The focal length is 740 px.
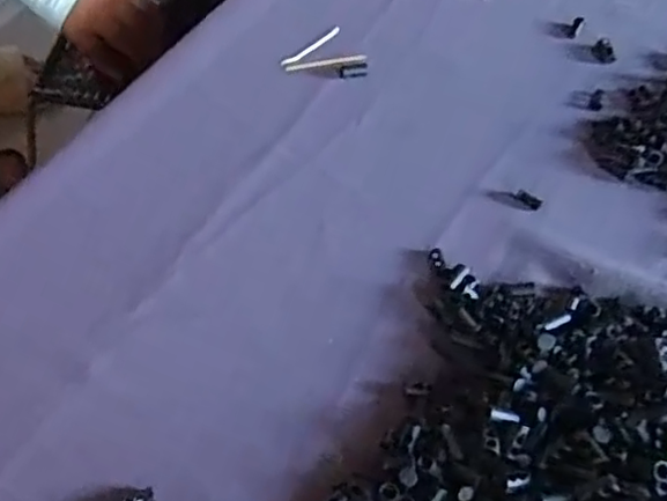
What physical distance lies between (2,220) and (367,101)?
0.844ft

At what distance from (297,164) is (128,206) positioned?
4.54 inches

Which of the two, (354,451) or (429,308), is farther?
(429,308)

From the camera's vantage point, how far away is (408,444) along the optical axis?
37.6 cm

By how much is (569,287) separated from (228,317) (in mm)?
199

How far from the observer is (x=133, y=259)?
422mm

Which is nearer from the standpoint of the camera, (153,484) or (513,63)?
(153,484)

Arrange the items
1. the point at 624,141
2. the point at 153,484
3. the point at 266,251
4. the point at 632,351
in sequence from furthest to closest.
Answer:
the point at 624,141, the point at 266,251, the point at 632,351, the point at 153,484

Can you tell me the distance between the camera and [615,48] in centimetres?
57.4

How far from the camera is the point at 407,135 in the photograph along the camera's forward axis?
0.51m

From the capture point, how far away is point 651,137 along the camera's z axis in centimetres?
51.3

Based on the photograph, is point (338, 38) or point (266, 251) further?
point (338, 38)

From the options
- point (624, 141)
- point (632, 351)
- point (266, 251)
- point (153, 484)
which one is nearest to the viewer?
point (153, 484)

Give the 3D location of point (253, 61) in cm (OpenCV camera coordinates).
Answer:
(-5.9, -13.4, 53.3)

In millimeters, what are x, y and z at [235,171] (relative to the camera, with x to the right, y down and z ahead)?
(-65, -51, 477)

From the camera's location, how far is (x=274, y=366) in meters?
0.41

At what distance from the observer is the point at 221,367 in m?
0.40

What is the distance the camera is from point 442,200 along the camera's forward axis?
18.90 inches

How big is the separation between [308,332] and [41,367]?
150 millimetres

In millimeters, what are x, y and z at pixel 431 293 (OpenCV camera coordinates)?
(55, 25, 437)

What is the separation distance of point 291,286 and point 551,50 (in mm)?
277

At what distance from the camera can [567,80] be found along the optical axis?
1.811ft

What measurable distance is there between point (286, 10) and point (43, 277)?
284 millimetres
